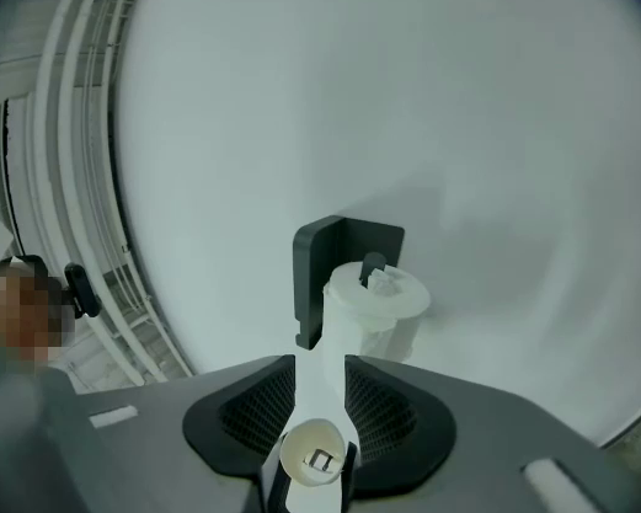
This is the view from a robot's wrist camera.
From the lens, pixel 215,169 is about 31.3cm away.
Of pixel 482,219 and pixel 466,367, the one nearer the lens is pixel 482,219.
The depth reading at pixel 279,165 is 25.3cm.
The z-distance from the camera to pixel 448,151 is 16.3cm.
